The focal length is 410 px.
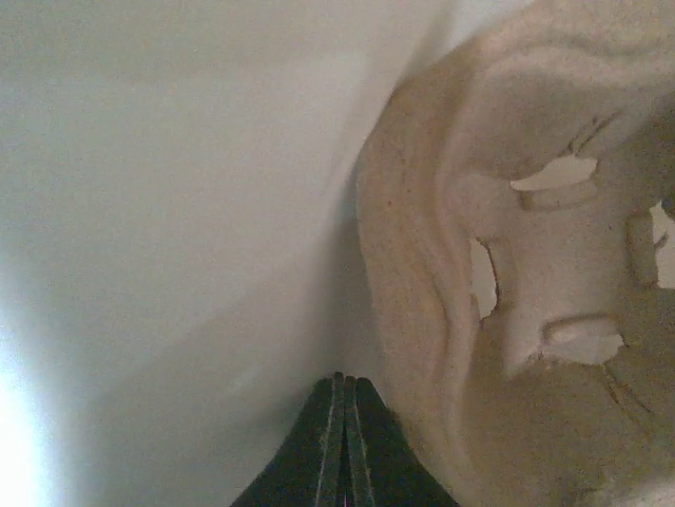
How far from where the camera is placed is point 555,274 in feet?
0.46

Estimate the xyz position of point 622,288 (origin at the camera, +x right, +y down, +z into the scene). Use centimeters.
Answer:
(10.3, 1.2, 14.5)

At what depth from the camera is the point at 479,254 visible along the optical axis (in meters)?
0.13

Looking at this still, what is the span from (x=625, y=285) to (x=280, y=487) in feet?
0.48

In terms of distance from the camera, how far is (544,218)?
0.14 m

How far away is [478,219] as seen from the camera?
13.3cm

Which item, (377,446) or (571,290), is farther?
(571,290)

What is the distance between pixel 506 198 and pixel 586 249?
0.111 ft

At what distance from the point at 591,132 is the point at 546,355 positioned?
0.07 meters

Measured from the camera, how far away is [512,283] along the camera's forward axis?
13.7 centimetres

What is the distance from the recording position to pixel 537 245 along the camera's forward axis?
13.9 centimetres

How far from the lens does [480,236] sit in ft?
0.44

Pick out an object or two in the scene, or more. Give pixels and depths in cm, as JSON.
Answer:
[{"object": "moulded pulp carrier", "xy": [527, 264], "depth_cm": 13.8}]

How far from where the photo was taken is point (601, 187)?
0.14m

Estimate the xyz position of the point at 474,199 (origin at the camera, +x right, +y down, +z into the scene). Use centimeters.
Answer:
(4.5, -1.8, 13.2)

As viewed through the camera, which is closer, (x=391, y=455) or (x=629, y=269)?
(x=391, y=455)

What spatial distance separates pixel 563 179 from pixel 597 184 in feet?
0.04
